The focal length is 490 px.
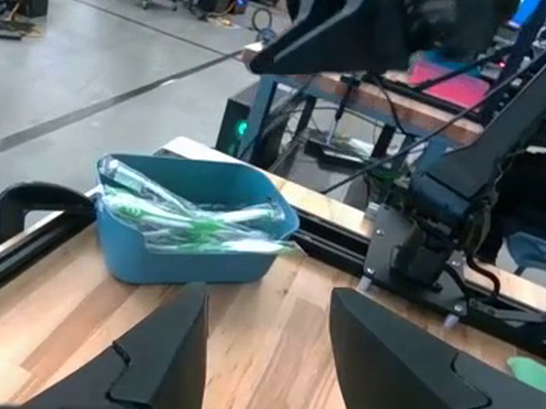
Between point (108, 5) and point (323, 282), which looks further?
point (108, 5)

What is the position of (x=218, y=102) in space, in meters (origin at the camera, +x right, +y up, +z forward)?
(-0.428, 0.777, 3.798)

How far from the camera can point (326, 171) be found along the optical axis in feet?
9.154

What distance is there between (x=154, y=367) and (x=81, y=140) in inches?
111.05

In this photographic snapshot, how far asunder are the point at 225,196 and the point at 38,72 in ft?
10.703

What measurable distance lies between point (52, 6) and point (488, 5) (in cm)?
542.9

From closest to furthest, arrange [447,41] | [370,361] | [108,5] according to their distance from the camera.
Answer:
1. [370,361]
2. [447,41]
3. [108,5]

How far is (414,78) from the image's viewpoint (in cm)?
181.7

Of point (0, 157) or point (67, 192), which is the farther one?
point (0, 157)

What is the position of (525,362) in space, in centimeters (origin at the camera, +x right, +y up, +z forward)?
(27.0, -17.1, 54.5)

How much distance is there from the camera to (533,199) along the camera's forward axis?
60.88 inches

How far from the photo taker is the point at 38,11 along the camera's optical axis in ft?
14.466

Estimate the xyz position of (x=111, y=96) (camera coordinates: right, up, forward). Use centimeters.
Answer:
(-110.4, 73.7, 331.5)

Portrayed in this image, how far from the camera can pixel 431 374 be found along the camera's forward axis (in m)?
0.068

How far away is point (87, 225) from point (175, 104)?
3.099 meters

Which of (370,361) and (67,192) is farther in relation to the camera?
(67,192)

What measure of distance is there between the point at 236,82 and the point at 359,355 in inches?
174.39

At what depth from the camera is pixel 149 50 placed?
175.73 inches

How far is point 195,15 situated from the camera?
580.6 cm

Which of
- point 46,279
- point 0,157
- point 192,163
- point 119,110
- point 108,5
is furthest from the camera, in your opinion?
point 108,5

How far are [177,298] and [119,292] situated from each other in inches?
15.71

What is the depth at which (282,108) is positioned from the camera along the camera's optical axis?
7.161ft

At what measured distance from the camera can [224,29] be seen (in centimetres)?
568.8
